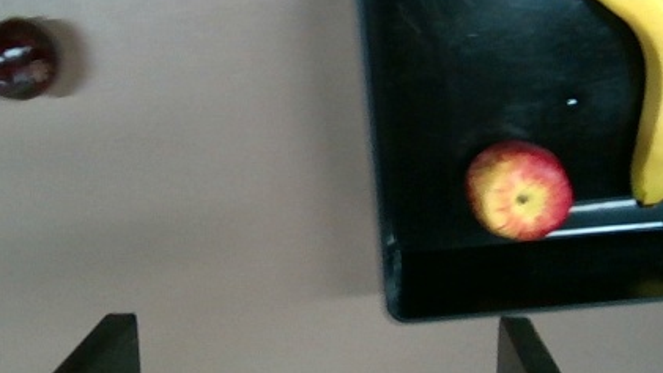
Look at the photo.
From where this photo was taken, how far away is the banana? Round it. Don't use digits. forty-three centimetres
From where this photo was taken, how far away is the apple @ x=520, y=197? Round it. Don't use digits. forty-three centimetres
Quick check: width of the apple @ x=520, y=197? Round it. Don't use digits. seven centimetres
